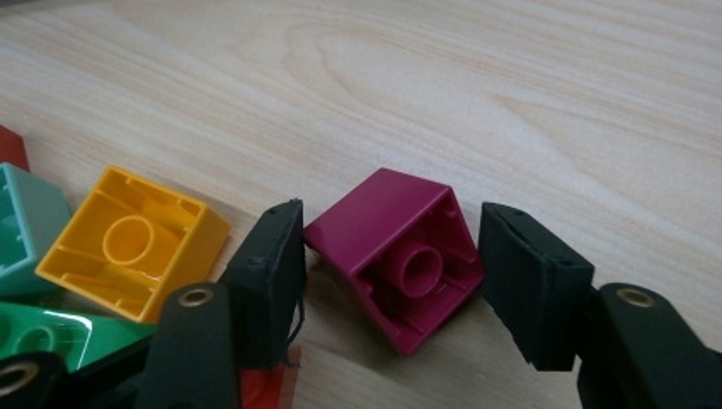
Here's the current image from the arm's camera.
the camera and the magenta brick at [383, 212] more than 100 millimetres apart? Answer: Nope.
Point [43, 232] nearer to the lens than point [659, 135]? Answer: Yep.
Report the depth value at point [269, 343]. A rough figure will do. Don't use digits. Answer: Sixty-seven millimetres.
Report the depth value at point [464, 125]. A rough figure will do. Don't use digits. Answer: One hundred twenty-eight millimetres.
